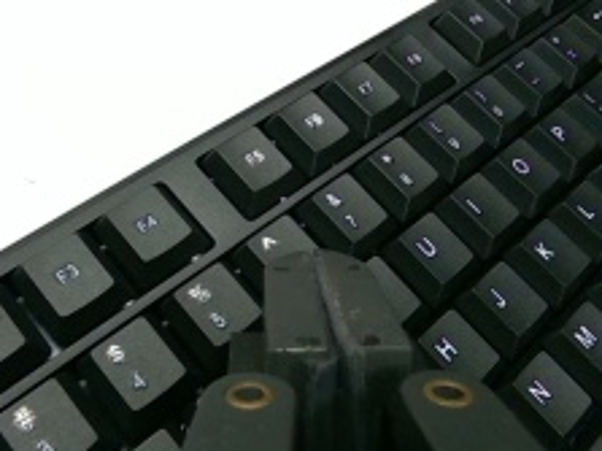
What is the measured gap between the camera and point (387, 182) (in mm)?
138

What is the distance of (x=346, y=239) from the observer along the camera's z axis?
128mm

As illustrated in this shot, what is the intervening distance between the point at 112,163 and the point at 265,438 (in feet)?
0.354

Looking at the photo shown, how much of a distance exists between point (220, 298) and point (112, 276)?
0.070 ft

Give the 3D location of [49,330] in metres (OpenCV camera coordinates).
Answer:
(-0.047, 0.020, 0.106)

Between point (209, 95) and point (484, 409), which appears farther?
point (209, 95)

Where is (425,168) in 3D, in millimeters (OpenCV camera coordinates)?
(29, -13, 142)

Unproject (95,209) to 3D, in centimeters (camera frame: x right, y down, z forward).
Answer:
(-4.2, -0.3, 11.9)

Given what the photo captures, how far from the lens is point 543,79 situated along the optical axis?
168mm

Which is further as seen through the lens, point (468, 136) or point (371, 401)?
point (468, 136)

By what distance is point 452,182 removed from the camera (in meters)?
0.149

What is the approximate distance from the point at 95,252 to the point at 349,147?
2.56 inches

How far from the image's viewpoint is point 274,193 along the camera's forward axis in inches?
5.16

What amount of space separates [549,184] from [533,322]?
0.128 feet

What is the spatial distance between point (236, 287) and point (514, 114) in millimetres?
90

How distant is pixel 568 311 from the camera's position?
0.137m

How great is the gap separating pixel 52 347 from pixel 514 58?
0.142 metres

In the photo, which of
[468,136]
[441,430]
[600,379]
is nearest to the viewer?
[441,430]

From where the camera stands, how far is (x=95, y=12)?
0.578 ft

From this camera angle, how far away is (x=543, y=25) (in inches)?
7.38

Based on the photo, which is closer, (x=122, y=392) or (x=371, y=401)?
(x=371, y=401)

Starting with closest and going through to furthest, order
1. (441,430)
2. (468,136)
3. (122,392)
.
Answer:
(441,430), (122,392), (468,136)

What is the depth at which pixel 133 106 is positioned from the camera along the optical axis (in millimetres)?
161
